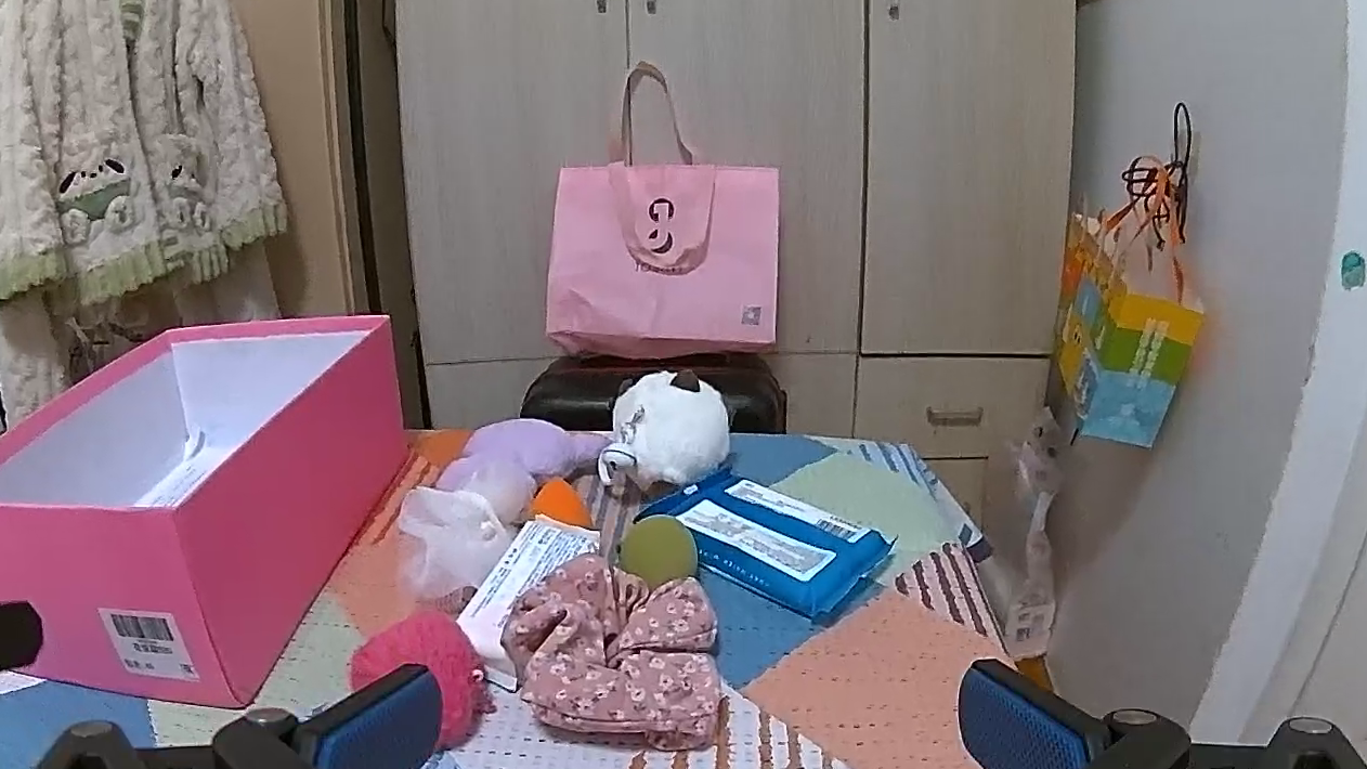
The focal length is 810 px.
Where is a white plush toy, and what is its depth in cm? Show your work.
Position in the image: (674, 428)
Edges: (612, 429), (729, 429)
Size in pixels = 729 - 612 = 117 px
Actual size ≈ 7.4 cm
Depth = focal length · actual size / size in pixels = 810 · 7.4 / 117 = 51.2 cm
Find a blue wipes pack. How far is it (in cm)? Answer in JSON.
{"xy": [777, 547], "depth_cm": 43.0}
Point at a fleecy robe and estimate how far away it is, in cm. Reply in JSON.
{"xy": [115, 106], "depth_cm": 80.3}
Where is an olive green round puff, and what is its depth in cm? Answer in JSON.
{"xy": [658, 552], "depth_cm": 40.5}
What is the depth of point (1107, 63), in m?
0.995
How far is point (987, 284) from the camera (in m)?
1.209
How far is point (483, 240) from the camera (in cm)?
116.2
